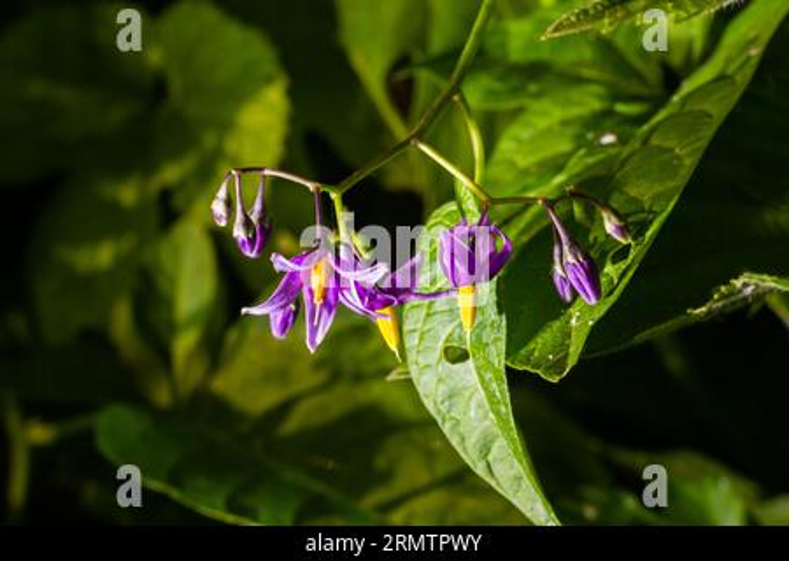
Kindly provide the distance between the green leaf near 470,383 and the purple flower bud near 574,263. Report lengths in mm.
=> 18 millimetres.
What is the distance between the cluster of flowers near 391,286 and the drooping flower near 312,290, measured point to point? Report lengths in mm.
=> 9 millimetres.
Range to the cluster of flowers? Report lengths in mm.
=> 204 millimetres.
